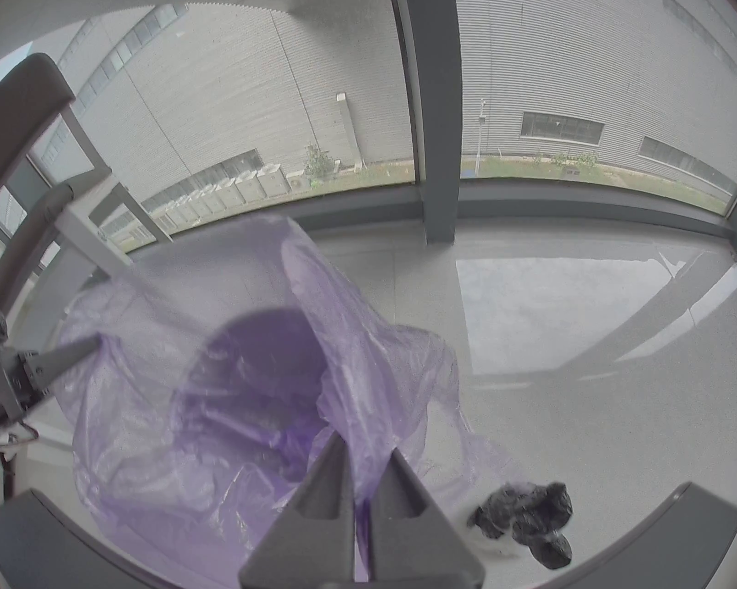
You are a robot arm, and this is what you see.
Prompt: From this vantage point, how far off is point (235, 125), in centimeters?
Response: Somewhere near 47.0 cm.

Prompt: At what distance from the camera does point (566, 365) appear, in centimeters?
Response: Approximately 33.8 cm.

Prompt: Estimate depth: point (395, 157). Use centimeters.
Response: Looks like 54.3 cm.

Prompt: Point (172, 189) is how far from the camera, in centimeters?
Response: Looks like 60.4 cm.

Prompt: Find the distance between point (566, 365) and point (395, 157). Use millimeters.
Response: 577 mm

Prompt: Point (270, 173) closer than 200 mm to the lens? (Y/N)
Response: N.

